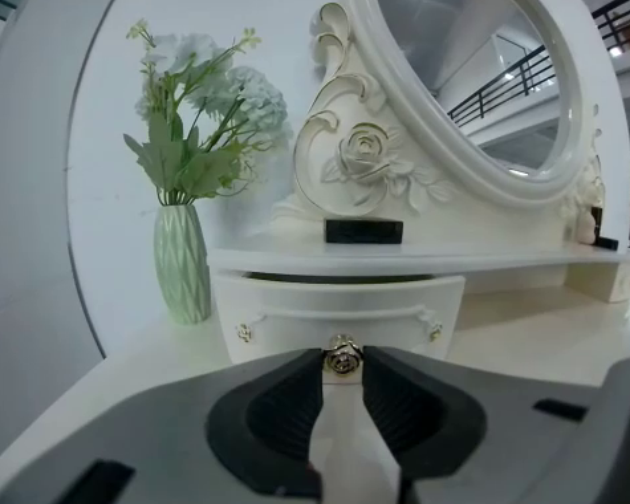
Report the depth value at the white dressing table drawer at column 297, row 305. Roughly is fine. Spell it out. eleven centimetres
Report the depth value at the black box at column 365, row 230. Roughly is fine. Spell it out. fifteen centimetres
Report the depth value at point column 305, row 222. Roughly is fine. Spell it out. twenty-four centimetres
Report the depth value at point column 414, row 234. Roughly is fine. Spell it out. twenty-four centimetres
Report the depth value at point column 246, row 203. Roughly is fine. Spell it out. twenty-seven centimetres
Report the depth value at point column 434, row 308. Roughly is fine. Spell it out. eleven centimetres
